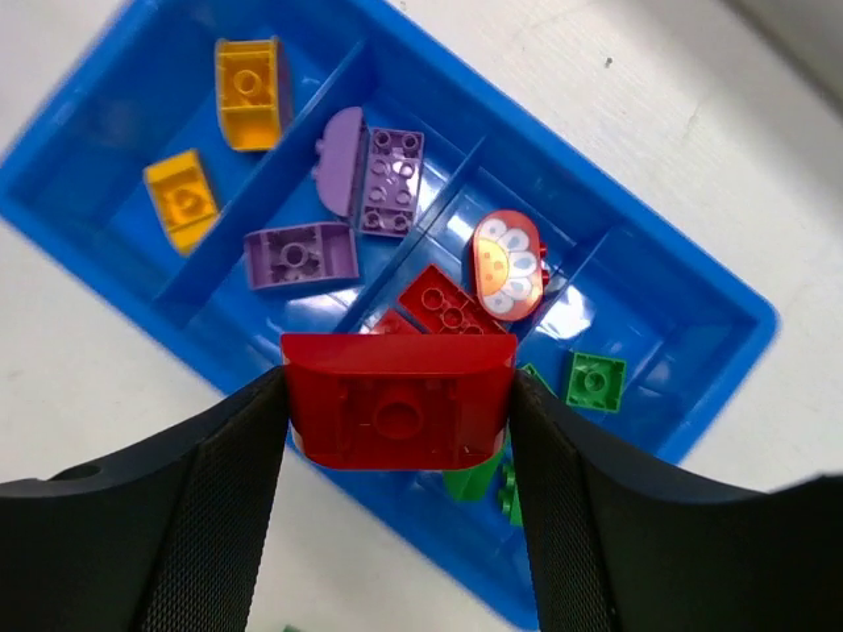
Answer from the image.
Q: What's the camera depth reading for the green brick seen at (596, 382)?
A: 30.9 cm
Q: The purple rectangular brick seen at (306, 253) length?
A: 6.1 cm
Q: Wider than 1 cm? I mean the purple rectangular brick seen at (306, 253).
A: yes
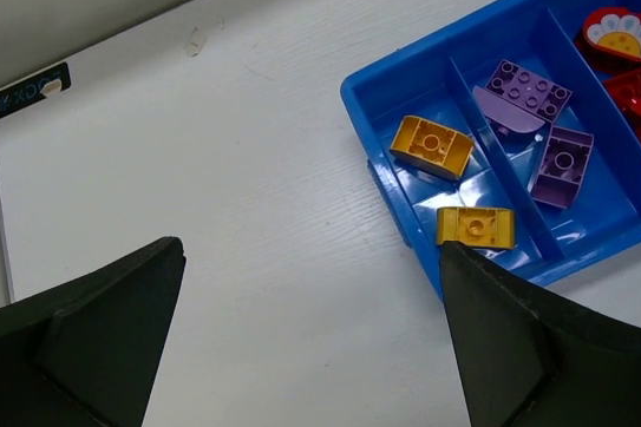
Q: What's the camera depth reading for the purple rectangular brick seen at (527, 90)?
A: 38.7 cm
